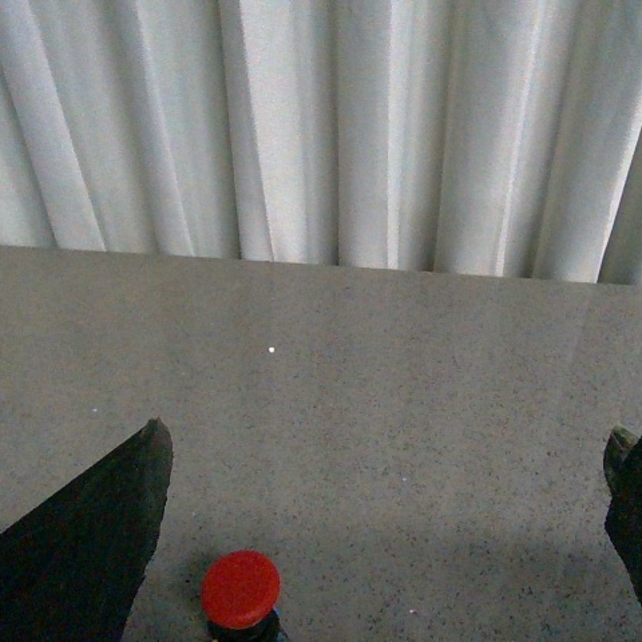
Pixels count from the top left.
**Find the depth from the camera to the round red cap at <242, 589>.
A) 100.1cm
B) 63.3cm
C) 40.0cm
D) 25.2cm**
D

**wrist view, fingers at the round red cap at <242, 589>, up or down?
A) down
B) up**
A

